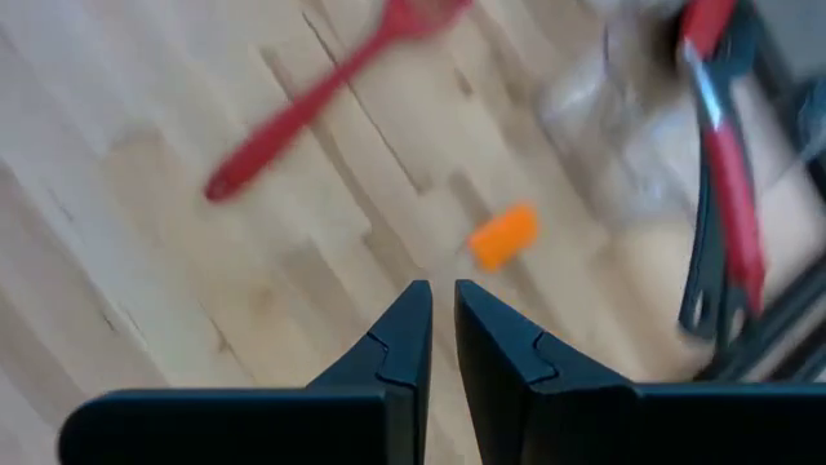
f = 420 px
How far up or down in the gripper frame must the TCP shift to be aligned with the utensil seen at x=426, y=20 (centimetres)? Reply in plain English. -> Looks like 9.4 cm up.
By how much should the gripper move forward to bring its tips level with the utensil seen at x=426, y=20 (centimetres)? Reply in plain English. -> About 26.6 cm.
